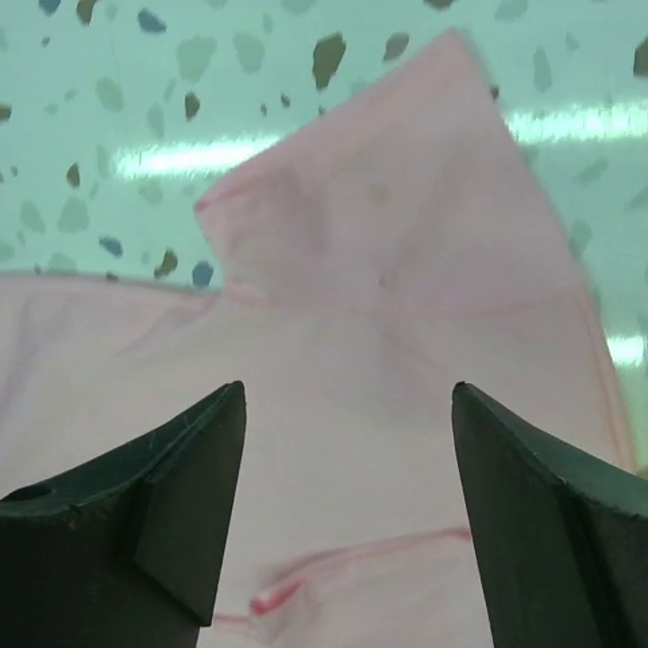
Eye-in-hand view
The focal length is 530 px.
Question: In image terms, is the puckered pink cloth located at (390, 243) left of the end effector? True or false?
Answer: false

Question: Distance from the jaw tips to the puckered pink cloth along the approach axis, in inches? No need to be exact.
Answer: Only counting the approach direction, the puckered pink cloth is forward of the fingertip plane by 5 in.

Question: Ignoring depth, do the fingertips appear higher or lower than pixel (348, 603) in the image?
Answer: The fingertips are higher in the image.

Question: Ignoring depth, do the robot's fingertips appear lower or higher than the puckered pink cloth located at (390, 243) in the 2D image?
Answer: The robot's fingertips are lower in the 2D image.

